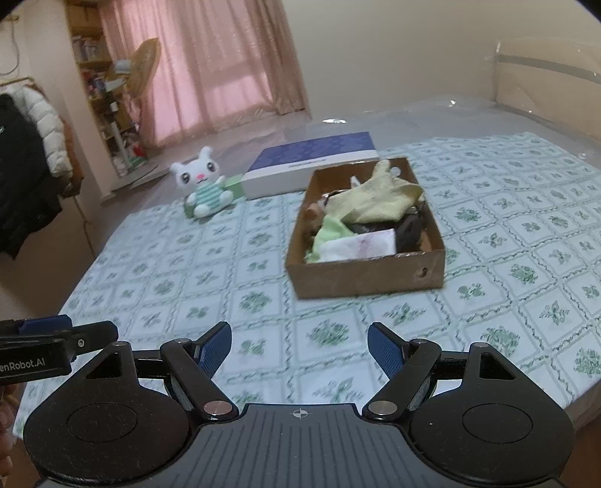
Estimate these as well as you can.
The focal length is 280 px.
Q: am i right that the point at (x=256, y=71) is further from camera than the point at (x=128, y=274)
A: yes
Q: From this vantage point, how far off is the point at (x=385, y=274)?
A: Roughly 35.4 cm from the viewpoint.
Q: Camera distance of the point at (x=408, y=37)?
A: The depth is 108.8 cm.
Q: Please tell me the depth of the point at (x=382, y=316) as seen from the camera.
A: Looks like 34.4 cm.
Q: distance from camera to the point at (x=133, y=47)?
A: About 151.0 cm from the camera.
Q: Find the depth of the point at (x=329, y=238).
A: It's 45.6 cm away.
